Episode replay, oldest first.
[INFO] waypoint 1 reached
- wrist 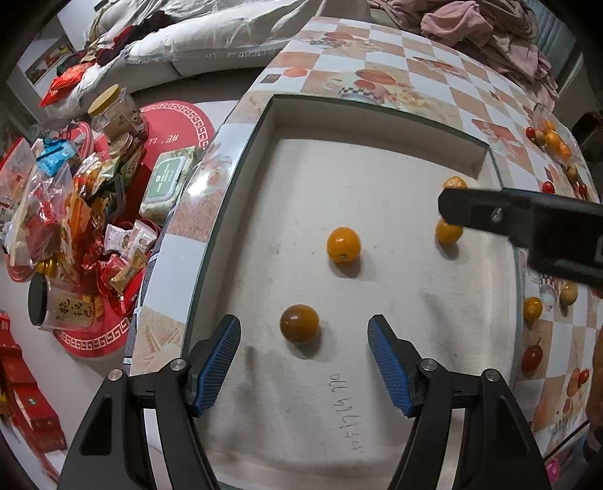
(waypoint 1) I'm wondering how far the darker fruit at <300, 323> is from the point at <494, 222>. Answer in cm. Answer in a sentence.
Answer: The distance from the point at <494, 222> to the darker fruit at <300, 323> is 10.8 cm.
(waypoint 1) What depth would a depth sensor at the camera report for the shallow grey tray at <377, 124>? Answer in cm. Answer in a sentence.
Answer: Along the camera's viewing axis, the shallow grey tray at <377, 124> is 17.7 cm out.
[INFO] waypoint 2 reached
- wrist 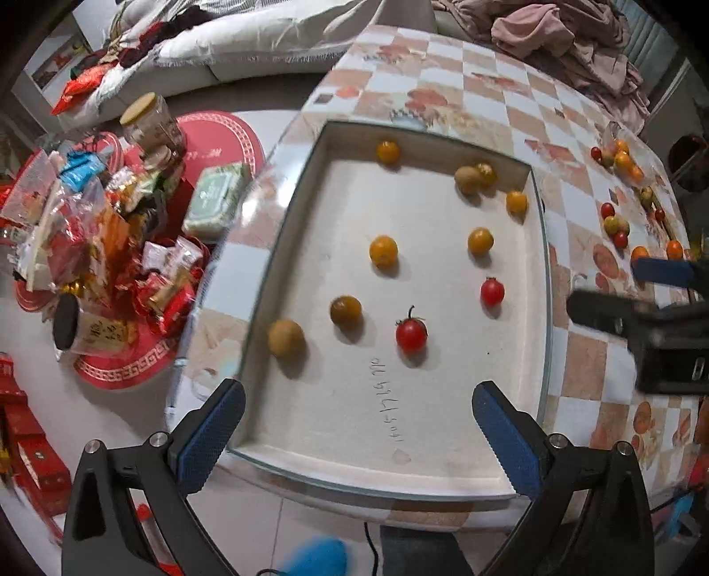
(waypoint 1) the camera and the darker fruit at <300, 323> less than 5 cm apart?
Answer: No.
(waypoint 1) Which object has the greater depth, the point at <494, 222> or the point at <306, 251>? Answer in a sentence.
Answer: Of the point at <494, 222> and the point at <306, 251>, the more remote from the camera is the point at <306, 251>.
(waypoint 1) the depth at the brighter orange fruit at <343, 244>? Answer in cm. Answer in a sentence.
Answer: The distance from the camera to the brighter orange fruit at <343, 244> is 13.7 cm.
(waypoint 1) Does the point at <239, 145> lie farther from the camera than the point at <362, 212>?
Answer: Yes.
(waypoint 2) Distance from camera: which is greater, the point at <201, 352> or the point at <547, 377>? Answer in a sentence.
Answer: Measured from the camera, the farther of the point at <201, 352> and the point at <547, 377> is the point at <201, 352>.
